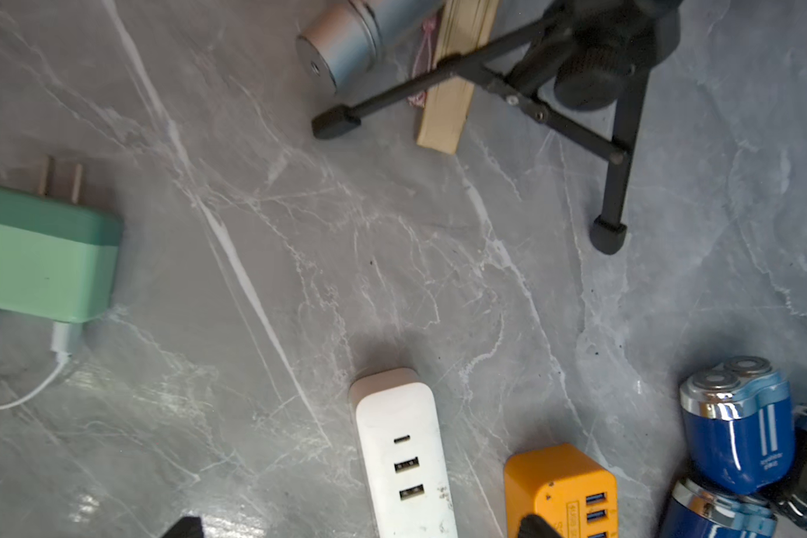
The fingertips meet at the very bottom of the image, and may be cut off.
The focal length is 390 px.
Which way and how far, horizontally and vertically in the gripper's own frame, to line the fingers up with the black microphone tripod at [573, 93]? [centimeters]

7 cm to the right; 9 cm up

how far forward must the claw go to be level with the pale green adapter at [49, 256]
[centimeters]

9 cm

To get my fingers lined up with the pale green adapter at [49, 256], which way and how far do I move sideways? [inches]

5 in to the left

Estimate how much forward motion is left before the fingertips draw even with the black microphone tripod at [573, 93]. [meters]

0.09 m

